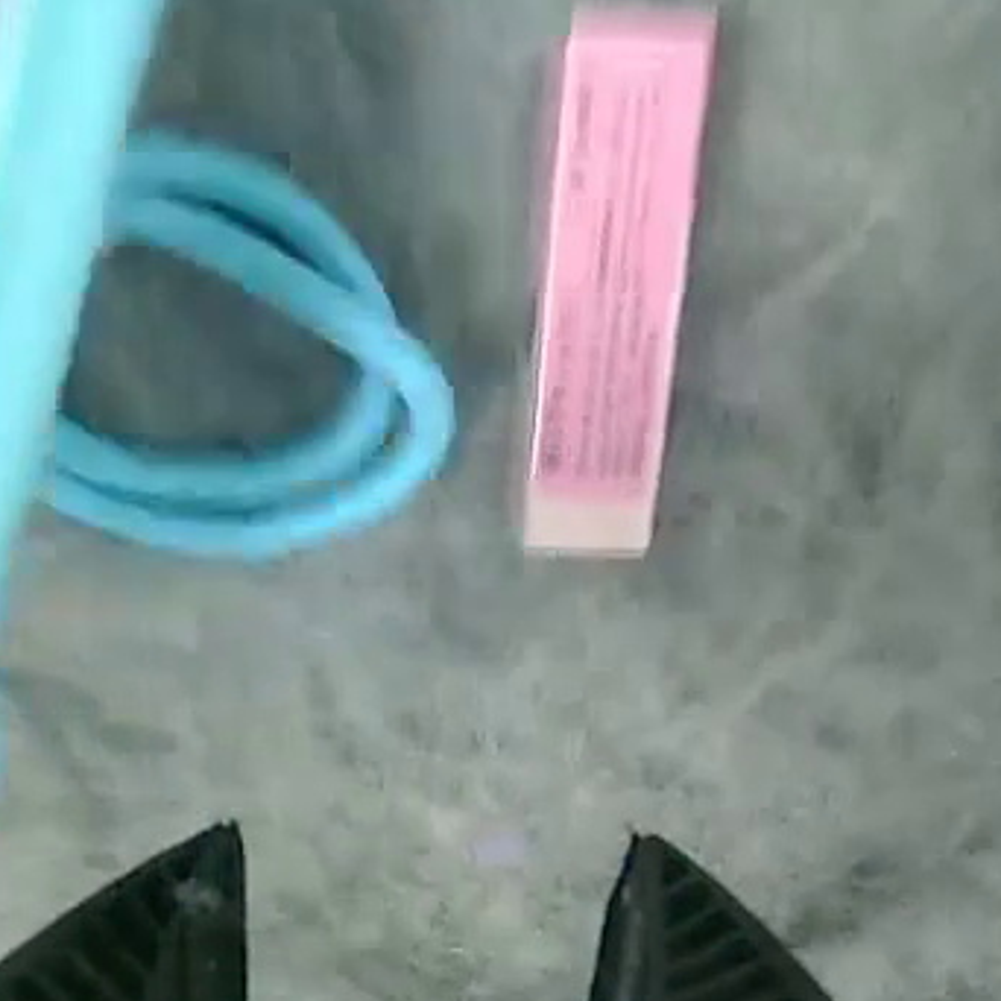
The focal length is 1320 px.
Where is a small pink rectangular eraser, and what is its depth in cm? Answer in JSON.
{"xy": [627, 273], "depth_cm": 15.2}
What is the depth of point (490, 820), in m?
0.187
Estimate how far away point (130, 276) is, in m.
0.166
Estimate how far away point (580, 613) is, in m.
0.179
